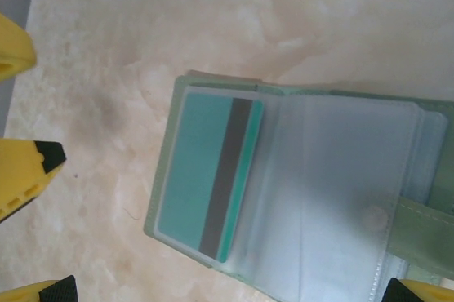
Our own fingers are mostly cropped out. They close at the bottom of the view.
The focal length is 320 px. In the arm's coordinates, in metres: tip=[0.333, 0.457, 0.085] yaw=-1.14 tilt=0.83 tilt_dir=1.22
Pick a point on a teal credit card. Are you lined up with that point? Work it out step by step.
Teal credit card: pixel (218, 131)
Going straight down, the gripper lands at: (310, 266)
Gap right in the image ≈ -0.049 m
Gap up in the image ≈ 0.068 m
Image right, in the arm's axes = (cos(yaw), sin(yaw)) = (cos(-1.14), sin(-1.14)) = (0.418, -0.909)
Image up, in the arm's axes = (-sin(yaw), cos(yaw)) = (0.909, 0.418)
Move = gap right × image right + gap up × image up = -0.049 × (0.418, -0.909) + 0.068 × (0.909, 0.418) = (0.041, 0.073) m
Goal = tip + move = (0.333, 0.457) + (0.041, 0.073) = (0.374, 0.530) m
Distance to move = √(0.041² + 0.073²) = 0.084 m
Lined up (within 0.02 m)? 0.084 ≥ 0.02, so no
